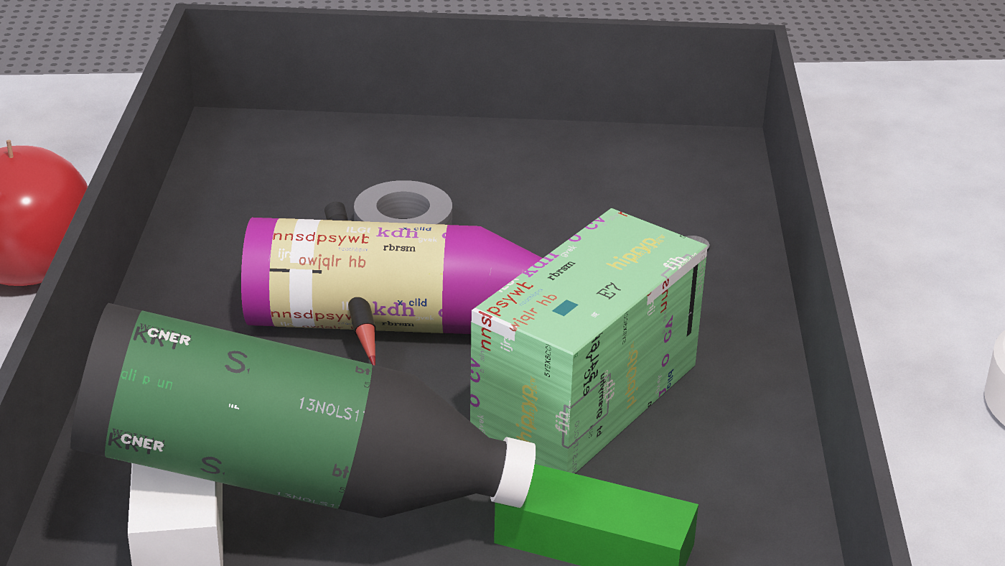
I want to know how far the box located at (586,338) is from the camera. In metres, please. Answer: 0.798 m
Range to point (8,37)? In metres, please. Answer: 2.842 m
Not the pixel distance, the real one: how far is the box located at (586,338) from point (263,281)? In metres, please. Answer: 0.196 m
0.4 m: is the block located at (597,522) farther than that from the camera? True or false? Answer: True
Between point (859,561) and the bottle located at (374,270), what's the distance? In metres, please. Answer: 0.299 m
